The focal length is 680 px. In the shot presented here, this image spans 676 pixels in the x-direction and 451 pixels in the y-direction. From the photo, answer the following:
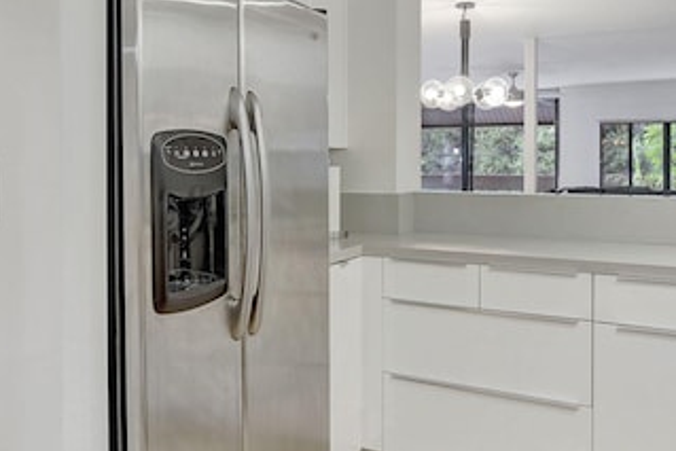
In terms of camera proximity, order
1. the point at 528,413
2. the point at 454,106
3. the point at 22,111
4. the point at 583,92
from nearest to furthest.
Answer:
1. the point at 22,111
2. the point at 528,413
3. the point at 454,106
4. the point at 583,92

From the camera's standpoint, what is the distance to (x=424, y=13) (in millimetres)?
4620

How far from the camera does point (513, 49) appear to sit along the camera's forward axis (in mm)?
6383

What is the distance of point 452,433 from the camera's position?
2.54 meters

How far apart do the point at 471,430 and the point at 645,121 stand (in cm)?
749

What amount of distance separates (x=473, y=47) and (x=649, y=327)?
4444mm

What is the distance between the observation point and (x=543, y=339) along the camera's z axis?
2.37 meters

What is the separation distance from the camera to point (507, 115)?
33.8 ft

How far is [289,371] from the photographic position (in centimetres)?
205

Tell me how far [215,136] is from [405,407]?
1.42 metres

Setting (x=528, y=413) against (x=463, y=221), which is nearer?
(x=528, y=413)

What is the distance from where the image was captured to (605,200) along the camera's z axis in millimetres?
2931

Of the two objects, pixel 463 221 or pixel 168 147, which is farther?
pixel 463 221

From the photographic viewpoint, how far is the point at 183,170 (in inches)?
62.0

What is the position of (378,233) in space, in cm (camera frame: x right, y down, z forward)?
(18, 3, 312)

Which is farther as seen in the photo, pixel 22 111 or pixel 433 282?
pixel 433 282

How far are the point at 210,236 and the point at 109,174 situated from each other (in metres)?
0.32

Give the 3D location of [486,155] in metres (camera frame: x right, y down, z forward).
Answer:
(2.33, -1.12, 10.78)

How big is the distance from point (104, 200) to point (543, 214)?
2120 millimetres

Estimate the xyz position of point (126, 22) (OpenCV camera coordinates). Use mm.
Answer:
(-461, -443, 1439)

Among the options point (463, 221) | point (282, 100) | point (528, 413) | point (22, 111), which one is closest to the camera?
point (22, 111)

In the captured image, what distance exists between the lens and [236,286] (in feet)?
5.79

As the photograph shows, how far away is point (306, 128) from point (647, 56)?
577 centimetres
